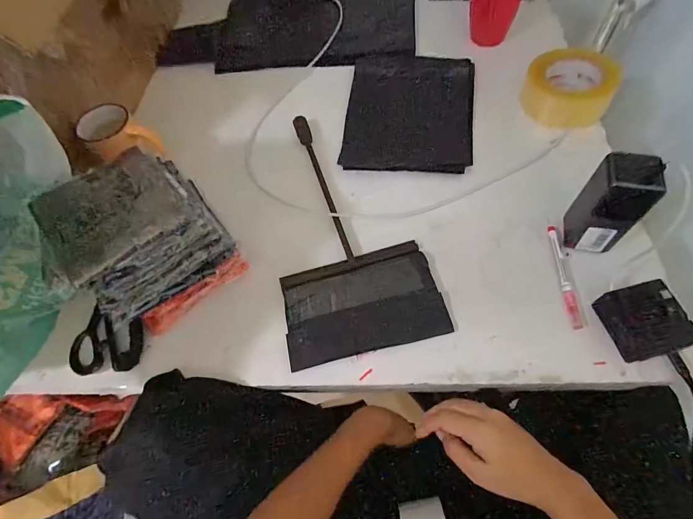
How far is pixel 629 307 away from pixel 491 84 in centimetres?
42.2

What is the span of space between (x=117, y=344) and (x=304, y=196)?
310 millimetres

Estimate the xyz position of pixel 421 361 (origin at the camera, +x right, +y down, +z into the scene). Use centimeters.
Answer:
(8.8, 12.0, 45.5)

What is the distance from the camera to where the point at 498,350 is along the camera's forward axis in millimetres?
452

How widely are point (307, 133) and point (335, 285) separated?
0.277 m

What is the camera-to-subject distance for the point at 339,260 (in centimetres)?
51.7

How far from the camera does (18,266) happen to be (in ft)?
1.534

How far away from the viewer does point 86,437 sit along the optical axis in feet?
2.497

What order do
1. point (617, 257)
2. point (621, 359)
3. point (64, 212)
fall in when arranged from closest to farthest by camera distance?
point (64, 212), point (621, 359), point (617, 257)

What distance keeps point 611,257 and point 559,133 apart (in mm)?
217

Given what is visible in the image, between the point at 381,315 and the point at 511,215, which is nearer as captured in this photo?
the point at 381,315

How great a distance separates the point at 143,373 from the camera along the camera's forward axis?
47.8 centimetres

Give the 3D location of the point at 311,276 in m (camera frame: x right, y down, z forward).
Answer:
(-0.046, 0.022, 0.511)

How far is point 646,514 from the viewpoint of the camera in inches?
18.22

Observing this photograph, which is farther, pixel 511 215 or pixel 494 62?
pixel 494 62

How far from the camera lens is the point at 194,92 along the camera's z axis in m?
0.715

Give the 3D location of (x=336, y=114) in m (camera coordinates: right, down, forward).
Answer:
(-0.017, -0.245, 0.651)

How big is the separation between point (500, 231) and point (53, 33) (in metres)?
0.616

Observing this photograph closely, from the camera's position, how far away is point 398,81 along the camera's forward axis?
2.192 feet

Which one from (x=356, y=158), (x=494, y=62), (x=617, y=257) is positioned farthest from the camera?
(x=494, y=62)

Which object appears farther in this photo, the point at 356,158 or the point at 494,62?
the point at 494,62

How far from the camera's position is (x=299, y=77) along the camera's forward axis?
707 millimetres

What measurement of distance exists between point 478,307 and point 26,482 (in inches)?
32.91
